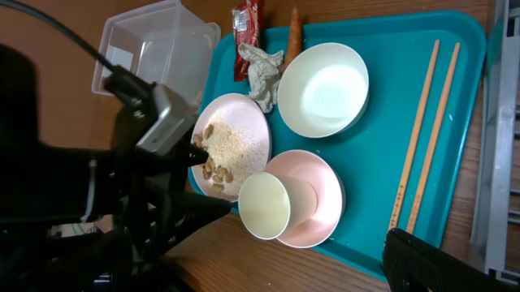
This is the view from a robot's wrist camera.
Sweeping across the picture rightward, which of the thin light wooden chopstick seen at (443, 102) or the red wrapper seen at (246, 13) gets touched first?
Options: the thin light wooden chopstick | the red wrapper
the red wrapper
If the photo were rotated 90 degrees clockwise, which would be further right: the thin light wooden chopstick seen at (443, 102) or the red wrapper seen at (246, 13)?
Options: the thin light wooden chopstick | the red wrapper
the red wrapper
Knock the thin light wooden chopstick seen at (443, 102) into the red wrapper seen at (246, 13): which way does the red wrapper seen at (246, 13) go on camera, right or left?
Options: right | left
left
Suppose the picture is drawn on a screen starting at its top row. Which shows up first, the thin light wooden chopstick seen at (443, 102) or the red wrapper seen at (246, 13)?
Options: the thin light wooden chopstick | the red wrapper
the red wrapper
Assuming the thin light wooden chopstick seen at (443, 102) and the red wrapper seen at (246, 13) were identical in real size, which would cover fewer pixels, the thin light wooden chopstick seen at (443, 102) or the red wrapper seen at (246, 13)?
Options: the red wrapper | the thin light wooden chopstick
the red wrapper
